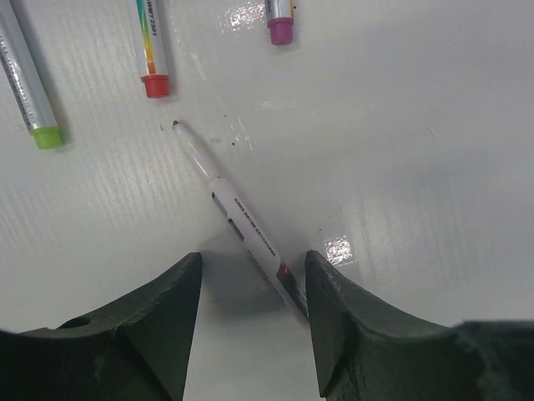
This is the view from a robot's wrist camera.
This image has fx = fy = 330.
I need to move sideways to line up with the red cap located at (x=156, y=83), and the move is 3.7 centimeters left.
Along where the gripper points, the separation between its tips and the red cap located at (x=156, y=83) is 3.8 centimeters.
Along where the gripper points, the separation between its tips and the green-ended pen located at (x=15, y=58) is 4.5 centimeters.
The side offset from the fingertips to the green-ended pen located at (x=15, y=58) works out to 9.1 centimeters left.
